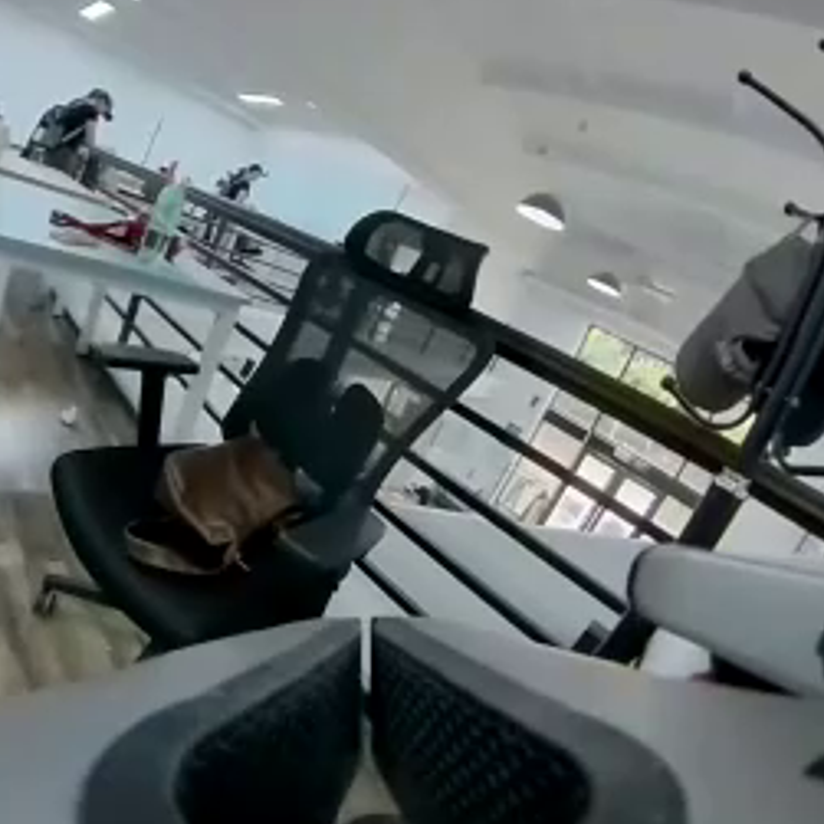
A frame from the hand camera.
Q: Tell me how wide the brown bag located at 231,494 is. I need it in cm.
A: 20.9cm wide.
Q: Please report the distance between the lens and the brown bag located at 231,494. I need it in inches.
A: I'd estimate 36.7in.
